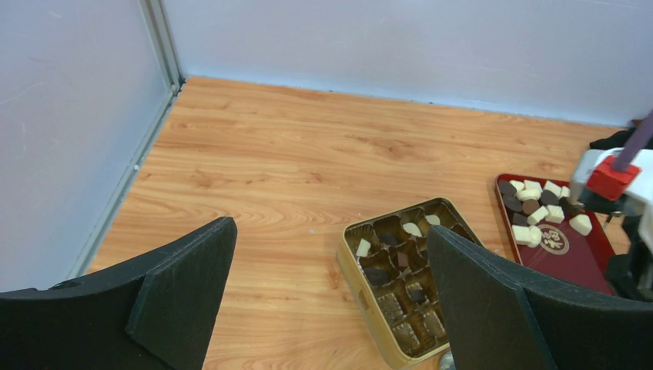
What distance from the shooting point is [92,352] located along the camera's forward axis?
0.206 feet

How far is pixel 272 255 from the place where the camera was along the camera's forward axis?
470mm

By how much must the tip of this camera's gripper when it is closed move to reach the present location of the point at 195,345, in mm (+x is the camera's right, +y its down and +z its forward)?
(-45, 34, -40)

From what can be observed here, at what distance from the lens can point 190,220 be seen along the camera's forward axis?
1.607 ft

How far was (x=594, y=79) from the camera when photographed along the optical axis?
698mm

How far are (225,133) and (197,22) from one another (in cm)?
22.5

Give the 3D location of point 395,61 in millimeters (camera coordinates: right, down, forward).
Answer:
(129, -260, 678)

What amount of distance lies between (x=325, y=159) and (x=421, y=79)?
29.4 centimetres

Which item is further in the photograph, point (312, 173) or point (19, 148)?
point (312, 173)

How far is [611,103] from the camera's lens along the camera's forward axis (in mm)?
741

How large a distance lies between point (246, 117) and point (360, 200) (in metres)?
0.278

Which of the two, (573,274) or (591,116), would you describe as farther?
(591,116)

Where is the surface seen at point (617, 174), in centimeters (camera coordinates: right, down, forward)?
(17.8, -0.9, 20.4)

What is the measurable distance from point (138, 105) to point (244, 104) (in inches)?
7.39

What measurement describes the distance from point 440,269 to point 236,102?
0.619 m

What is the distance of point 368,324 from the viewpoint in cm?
42.0

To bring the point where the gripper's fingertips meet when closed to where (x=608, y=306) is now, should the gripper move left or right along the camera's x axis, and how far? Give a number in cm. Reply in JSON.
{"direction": "right", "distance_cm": 5.0}

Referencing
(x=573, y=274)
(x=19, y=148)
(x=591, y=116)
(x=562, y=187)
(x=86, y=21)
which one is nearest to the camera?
(x=19, y=148)

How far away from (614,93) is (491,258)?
87.4 centimetres

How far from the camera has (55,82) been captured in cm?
41.2

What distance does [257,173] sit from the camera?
55.8 cm

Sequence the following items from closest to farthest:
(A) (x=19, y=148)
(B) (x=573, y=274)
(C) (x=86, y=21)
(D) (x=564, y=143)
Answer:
(A) (x=19, y=148), (C) (x=86, y=21), (B) (x=573, y=274), (D) (x=564, y=143)

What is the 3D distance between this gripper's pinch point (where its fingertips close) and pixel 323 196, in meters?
0.395

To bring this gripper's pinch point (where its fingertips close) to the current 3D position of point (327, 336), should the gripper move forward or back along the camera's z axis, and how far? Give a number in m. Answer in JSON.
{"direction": "forward", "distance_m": 0.262}

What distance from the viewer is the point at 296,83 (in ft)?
2.368

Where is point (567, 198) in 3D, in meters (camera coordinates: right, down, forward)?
(0.407, 0.017, 0.568)
